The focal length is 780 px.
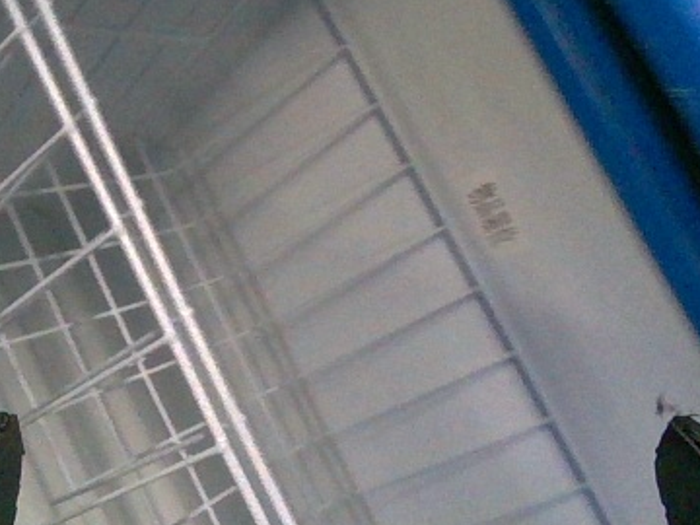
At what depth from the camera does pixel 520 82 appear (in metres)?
0.409

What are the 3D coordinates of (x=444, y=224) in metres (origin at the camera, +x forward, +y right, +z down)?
(0.447, 0.052, -0.021)

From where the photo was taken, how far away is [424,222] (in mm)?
453

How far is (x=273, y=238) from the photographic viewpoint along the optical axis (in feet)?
1.672

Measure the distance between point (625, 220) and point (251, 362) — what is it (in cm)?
25.9

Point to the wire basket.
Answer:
[133, 300]

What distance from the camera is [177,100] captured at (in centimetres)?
49.9

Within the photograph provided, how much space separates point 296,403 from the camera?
1.689ft

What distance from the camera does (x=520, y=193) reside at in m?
0.420

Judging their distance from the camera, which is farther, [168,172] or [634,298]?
[168,172]

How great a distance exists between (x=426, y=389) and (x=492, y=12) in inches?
8.41

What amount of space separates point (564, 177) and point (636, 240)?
0.152 ft

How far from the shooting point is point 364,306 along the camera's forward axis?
48.1cm

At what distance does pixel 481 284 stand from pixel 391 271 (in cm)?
5.7

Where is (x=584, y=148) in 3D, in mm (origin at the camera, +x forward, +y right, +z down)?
(397, 115, -56)

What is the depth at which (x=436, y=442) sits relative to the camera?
1.527ft
